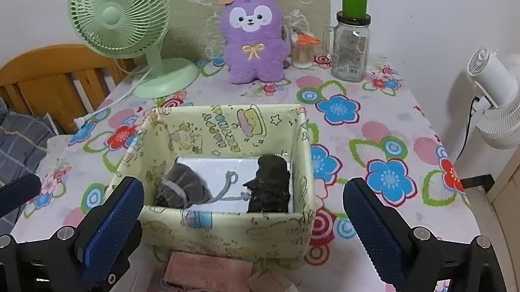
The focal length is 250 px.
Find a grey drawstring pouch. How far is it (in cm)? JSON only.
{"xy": [184, 189], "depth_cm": 28.5}
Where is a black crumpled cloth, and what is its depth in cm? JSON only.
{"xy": [272, 189], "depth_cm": 27.0}
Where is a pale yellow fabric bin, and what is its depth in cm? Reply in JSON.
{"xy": [229, 232], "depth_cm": 19.7}
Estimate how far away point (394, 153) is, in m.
0.33
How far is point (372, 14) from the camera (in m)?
0.54
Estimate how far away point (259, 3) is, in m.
0.52
